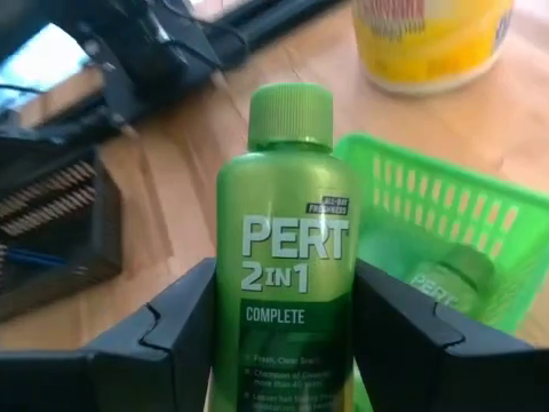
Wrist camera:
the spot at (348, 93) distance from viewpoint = 12.3 in.
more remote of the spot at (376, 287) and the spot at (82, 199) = The spot at (82, 199).
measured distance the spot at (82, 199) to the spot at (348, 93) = 9.8 in.
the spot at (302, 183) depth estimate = 3.3 in.
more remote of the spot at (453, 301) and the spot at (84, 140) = The spot at (84, 140).
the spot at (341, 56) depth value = 13.3 in.
